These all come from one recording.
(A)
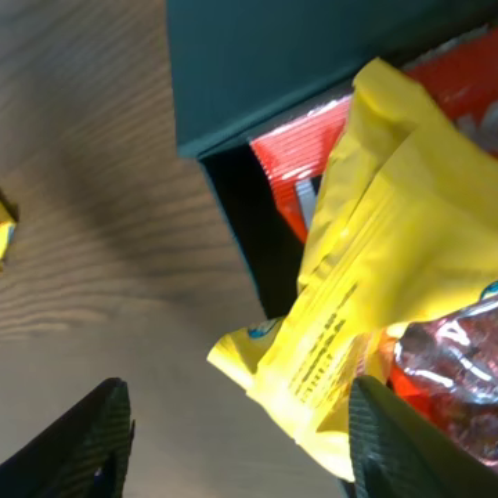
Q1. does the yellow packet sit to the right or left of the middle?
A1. right

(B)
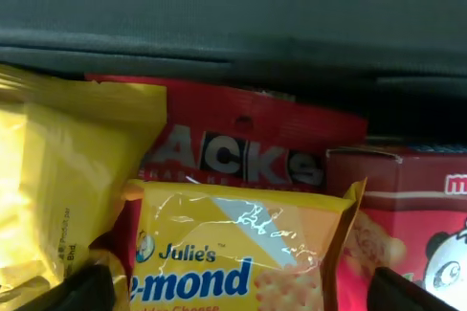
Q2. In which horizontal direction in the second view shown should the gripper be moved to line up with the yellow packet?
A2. left

